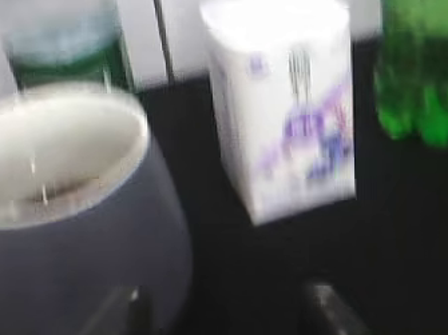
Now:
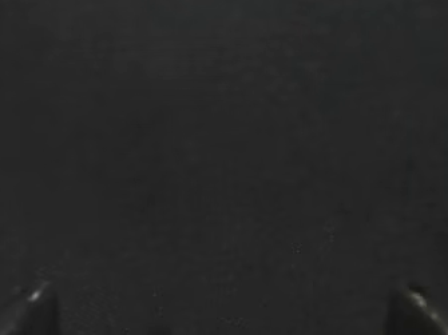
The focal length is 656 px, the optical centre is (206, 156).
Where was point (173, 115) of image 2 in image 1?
out of view
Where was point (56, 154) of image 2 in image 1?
out of view
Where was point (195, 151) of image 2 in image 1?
out of view
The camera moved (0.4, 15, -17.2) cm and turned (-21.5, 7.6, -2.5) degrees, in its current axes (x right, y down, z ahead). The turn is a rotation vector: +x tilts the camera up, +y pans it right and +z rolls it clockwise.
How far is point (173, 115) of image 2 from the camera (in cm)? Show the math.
Same point in image 1: out of view, so can't triangulate
Depth by eye ≈ 32.4 cm
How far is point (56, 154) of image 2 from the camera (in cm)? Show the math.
Same point in image 1: out of view, so can't triangulate
Depth by eye ≈ 31.2 cm
